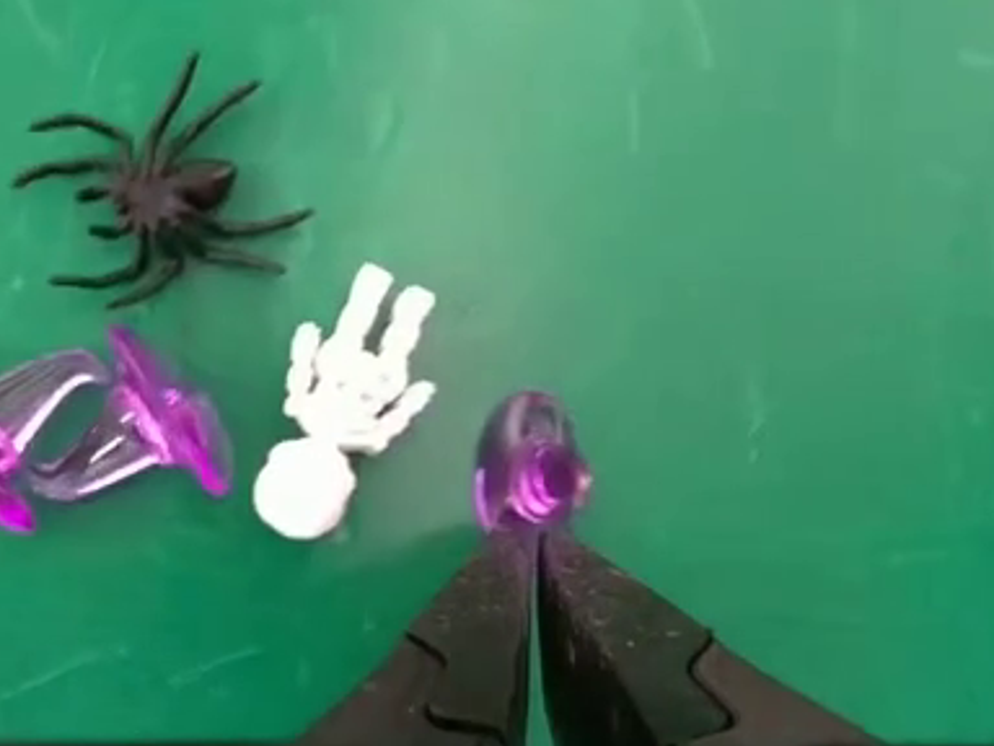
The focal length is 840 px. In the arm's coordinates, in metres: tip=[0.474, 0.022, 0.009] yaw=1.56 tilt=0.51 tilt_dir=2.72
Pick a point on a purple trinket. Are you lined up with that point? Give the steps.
Purple trinket: pixel (526, 459)
Spot straight below the gripper: (516, 563)
Gap right in the image ≈ 0.001 m
Gap up in the image ≈ 0.015 m
Image right, in the arm's axes = (cos(yaw), sin(yaw)) = (cos(1.56), sin(1.56)) = (0.011, 1.000)
Image up, in the arm's axes = (-sin(yaw), cos(yaw)) = (-1.000, 0.011)
Move = gap right × image right + gap up × image up = 0.001 × (0.011, 1.000) + 0.015 × (-1.000, 0.011) = (-0.015, 0.001) m
Goal = tip + move = (0.474, 0.022) + (-0.015, 0.001) = (0.459, 0.023) m
Length of the move = √((-0.015)² + 0.001²) = 0.015 m
Lined up (within 0.02 m)? 0.015 < 0.02, so yes
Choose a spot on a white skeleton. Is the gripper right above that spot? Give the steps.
White skeleton: pixel (340, 431)
Spot straight below the gripper: (516, 563)
Gap right in the image ≈ -0.025 m
Gap up in the image ≈ 0.018 m
Image right, in the arm's axes = (cos(yaw), sin(yaw)) = (cos(1.56), sin(1.56)) = (0.011, 1.000)
Image up, in the arm's axes = (-sin(yaw), cos(yaw)) = (-1.000, 0.011)
Move = gap right × image right + gap up × image up = -0.025 × (0.011, 1.000) + 0.018 × (-1.000, 0.011) = (-0.018, -0.025) m
Goal = tip + move = (0.474, 0.022) + (-0.018, -0.025) = (0.456, -0.003) m
Length of the move = √((-0.018)² + (-0.025)²) = 0.031 m
Lined up (within 0.02 m)? 0.031 ≥ 0.02, so no
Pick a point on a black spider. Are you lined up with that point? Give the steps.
Black spider: pixel (161, 192)
Spot straight below the gripper: (516, 563)
Gap right in the image ≈ -0.049 m
Gap up in the image ≈ 0.048 m
Image right, in the arm's axes = (cos(yaw), sin(yaw)) = (cos(1.56), sin(1.56)) = (0.011, 1.000)
Image up, in the arm's axes = (-sin(yaw), cos(yaw)) = (-1.000, 0.011)
Move = gap right × image right + gap up × image up = -0.049 × (0.011, 1.000) + 0.048 × (-1.000, 0.011) = (-0.049, -0.048) m
Goal = tip + move = (0.474, 0.022) + (-0.049, -0.048) = (0.425, -0.026) m
Length of the move = √((-0.049)² + (-0.048)²) = 0.069 m
Lined up (within 0.02 m)? 0.069 ≥ 0.02, so no
